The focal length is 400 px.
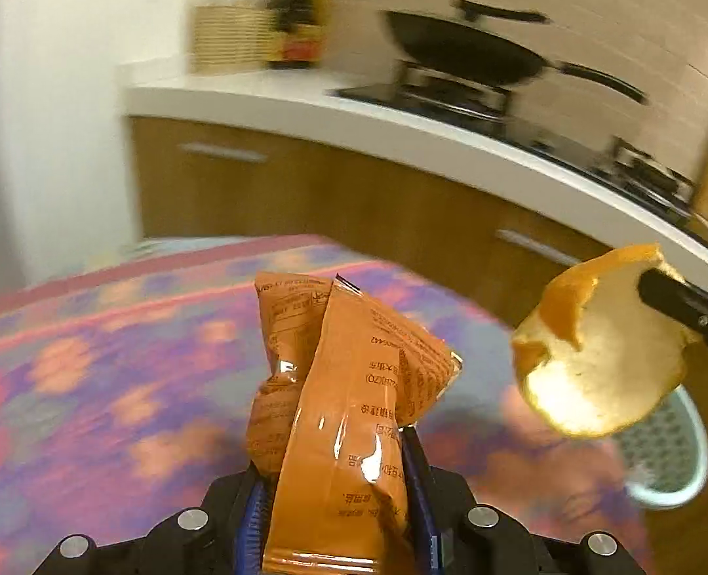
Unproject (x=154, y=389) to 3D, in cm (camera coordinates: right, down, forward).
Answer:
(-12.9, 6.3, 23.1)

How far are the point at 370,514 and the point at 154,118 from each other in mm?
682

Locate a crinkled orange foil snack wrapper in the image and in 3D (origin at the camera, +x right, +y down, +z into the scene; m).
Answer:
[340, 406], at (-0.003, 0.028, 0.093)

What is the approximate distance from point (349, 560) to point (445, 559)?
2.6cm

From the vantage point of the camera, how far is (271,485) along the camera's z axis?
88 millimetres

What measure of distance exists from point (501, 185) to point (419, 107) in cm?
20.0

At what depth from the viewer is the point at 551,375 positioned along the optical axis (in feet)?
0.523

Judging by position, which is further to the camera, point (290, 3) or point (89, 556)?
point (290, 3)

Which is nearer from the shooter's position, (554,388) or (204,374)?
(554,388)

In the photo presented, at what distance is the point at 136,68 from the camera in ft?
1.786

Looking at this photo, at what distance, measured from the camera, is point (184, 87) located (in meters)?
0.530

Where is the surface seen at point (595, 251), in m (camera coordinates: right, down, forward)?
(0.308, -0.055, 0.450)

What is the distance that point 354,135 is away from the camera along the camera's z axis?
485 mm

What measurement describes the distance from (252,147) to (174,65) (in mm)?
300

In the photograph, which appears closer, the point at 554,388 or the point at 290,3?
the point at 554,388

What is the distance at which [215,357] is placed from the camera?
26.2cm

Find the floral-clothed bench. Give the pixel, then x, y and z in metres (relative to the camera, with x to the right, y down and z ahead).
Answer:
[12,433], at (-0.222, 0.086, 0.178)

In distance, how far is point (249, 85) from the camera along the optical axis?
56.3 centimetres

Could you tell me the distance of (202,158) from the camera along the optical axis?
0.588 metres
